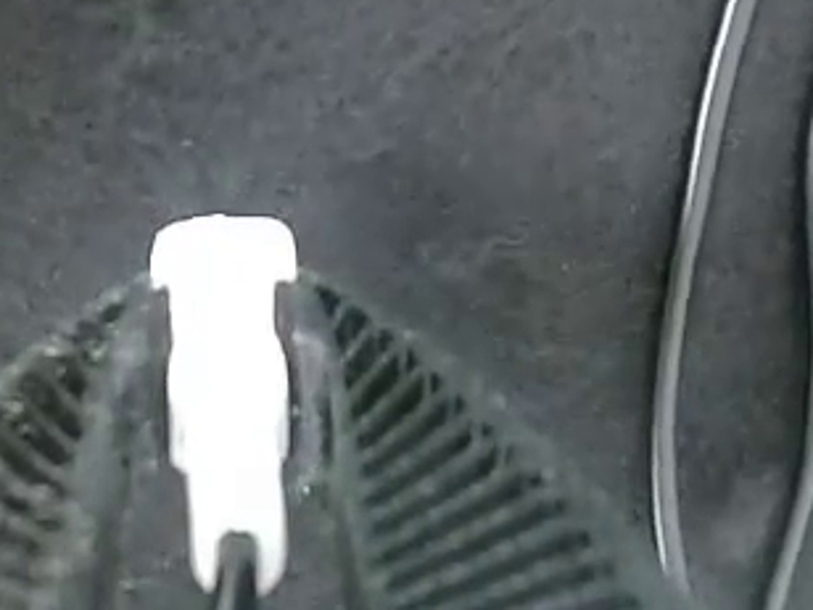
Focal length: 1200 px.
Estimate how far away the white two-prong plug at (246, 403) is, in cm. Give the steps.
Real size ~ 1.2 cm
Endpoints: (168, 401), (289, 405)
Size in the image = sqrt((289 - 168)**2 + (405 - 401)**2) = 121 px
Depth = focal length * real size / size in the image = 1200 * 1.2 / 121 = 11.9 cm
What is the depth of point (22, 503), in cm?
9.4
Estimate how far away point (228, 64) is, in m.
0.16
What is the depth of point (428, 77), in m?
0.16
